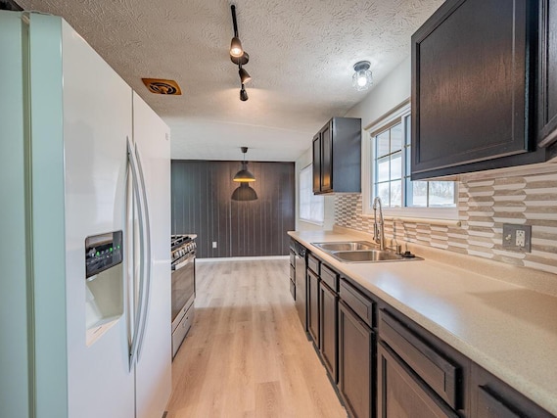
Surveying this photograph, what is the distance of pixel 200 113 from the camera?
2890 millimetres

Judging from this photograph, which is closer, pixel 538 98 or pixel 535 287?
pixel 538 98

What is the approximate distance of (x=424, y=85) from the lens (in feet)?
3.72

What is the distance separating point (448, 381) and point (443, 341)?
4.0 inches

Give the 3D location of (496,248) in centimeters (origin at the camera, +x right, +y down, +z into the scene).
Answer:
(104, 19, 116)

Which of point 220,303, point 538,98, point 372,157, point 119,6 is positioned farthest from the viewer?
point 220,303

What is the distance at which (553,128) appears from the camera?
0.58 metres

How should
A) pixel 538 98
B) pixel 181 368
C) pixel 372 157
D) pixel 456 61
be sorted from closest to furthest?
1. pixel 538 98
2. pixel 456 61
3. pixel 181 368
4. pixel 372 157

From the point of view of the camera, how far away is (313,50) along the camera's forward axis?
169 cm

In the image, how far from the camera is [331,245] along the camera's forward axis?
2.29m

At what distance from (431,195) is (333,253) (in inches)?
31.6

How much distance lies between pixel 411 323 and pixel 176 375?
1787 mm

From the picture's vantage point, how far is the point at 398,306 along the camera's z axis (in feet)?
2.97

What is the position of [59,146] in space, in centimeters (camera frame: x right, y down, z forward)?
(-60, -17, 70)

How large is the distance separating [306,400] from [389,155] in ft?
6.61

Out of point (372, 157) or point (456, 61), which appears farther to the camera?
point (372, 157)

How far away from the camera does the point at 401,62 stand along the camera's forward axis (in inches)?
71.7

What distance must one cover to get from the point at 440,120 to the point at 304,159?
13.4 ft

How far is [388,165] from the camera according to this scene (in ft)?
7.46

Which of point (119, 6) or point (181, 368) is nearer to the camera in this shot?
point (119, 6)

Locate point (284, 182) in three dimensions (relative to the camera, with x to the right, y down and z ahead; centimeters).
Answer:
(15, -64, 603)

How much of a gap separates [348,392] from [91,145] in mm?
1684

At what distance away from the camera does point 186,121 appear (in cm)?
321
